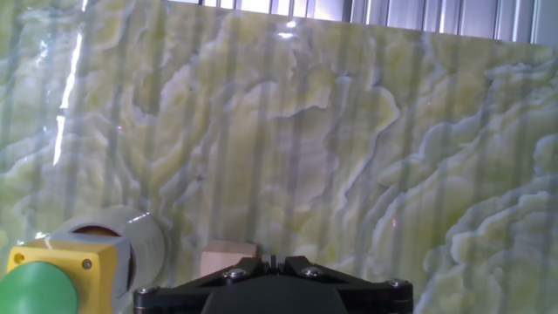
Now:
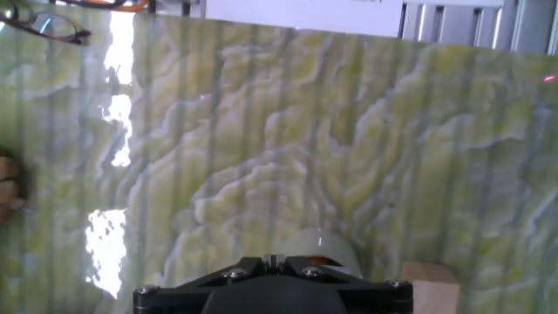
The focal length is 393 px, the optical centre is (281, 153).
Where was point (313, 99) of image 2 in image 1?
[115, 65]
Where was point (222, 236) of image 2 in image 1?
[15, 218]
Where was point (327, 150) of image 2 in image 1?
[130, 119]
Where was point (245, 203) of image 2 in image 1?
[41, 179]
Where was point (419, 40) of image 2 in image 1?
[221, 7]
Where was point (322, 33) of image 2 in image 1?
out of view
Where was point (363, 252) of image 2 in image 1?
[169, 232]
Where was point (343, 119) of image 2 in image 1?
[147, 87]
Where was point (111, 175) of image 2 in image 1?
out of view
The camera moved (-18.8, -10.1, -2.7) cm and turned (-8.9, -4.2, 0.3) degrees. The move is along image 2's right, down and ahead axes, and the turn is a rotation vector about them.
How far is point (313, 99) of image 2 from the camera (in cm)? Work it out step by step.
In image 1: (115, 65)
Lens distortion: small
With the camera's turn undone = (115, 65) rotated by (8.9, 4.2, -0.3) degrees = (140, 2)
Disparity in x = 140 - 313 = -173 px
Pixels from centre = 140 - 281 = -141 px
Depth = (focal length · move right - pixels from centre · move ahead) / disparity = (393 · (-18.8) - (-141) · (-2.7)) / (-173) = (-7388.4 - 380.7) / (-173) = -7769.1 / (-173) = 44.9 cm
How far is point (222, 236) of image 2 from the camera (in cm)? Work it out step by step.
In image 1: (15, 218)
Lens distortion: small
With the camera's turn undone = (15, 218) rotated by (8.9, 4.2, -0.3) degrees = (58, 156)
Disparity in x = 58 - 222 = -164 px
Pixels from centre = 58 - 281 = -223 px
Depth = (focal length · move right - pixels from centre · move ahead) / disparity = (393 · (-18.8) - (-223) · (-2.7)) / (-164) = (-7388.4 - 602.1) / (-164) = -7990.5 / (-164) = 48.7 cm
